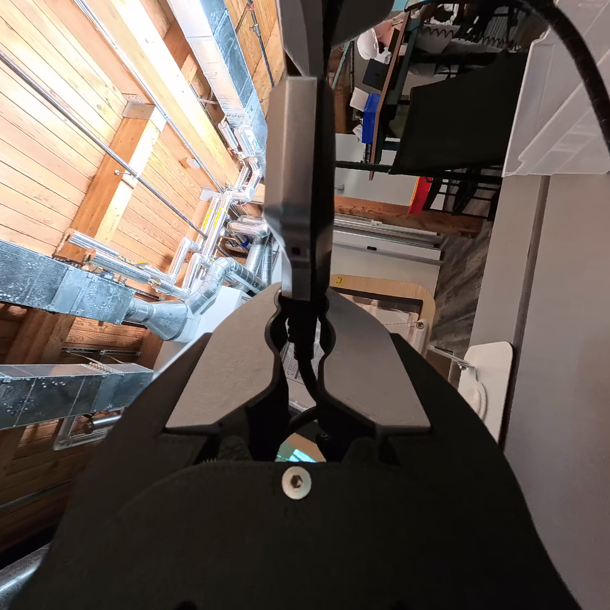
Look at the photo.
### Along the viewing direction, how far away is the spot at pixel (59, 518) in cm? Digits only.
265.8

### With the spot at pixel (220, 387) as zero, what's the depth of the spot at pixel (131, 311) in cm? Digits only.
213.5

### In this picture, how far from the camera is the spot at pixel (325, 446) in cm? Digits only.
23.5

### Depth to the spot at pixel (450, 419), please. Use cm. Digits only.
6.5

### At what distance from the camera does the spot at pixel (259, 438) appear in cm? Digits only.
7.3

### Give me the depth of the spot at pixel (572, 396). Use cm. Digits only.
26.8

